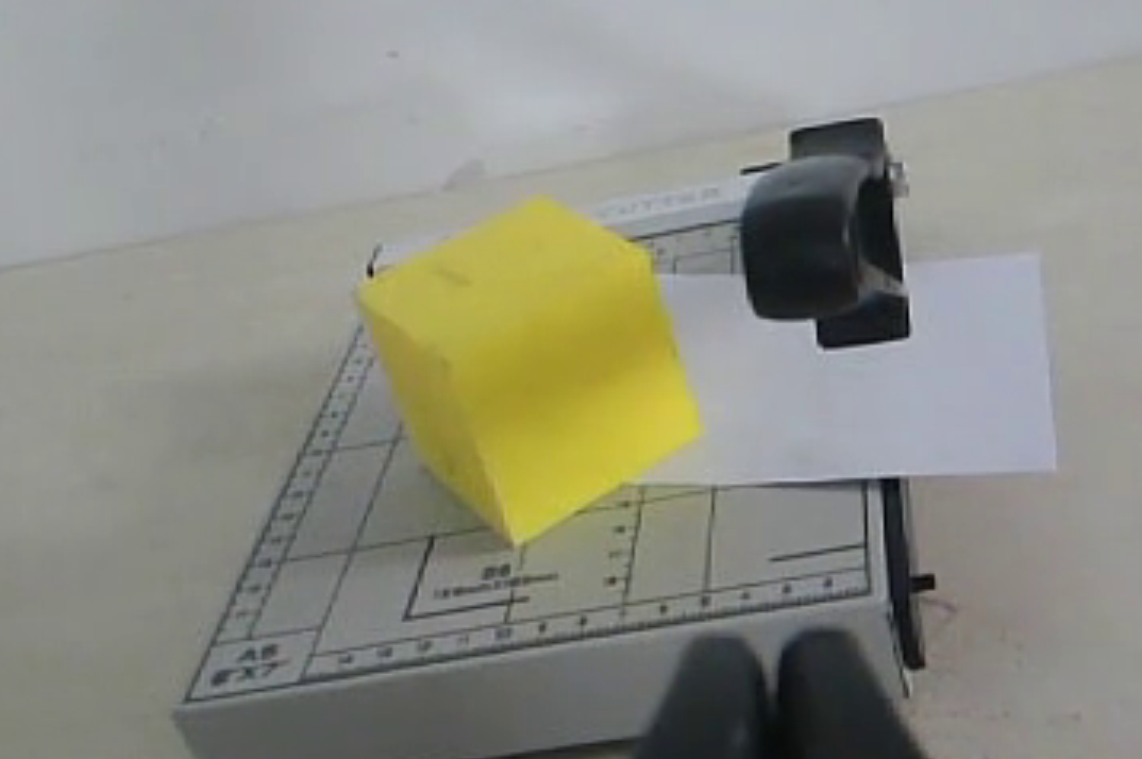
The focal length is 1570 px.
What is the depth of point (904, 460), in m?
0.400
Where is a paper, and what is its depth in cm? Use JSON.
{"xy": [949, 400], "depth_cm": 41.9}
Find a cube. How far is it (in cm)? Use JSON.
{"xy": [521, 336], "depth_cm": 38.9}
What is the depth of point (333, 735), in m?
0.388
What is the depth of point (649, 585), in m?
0.384
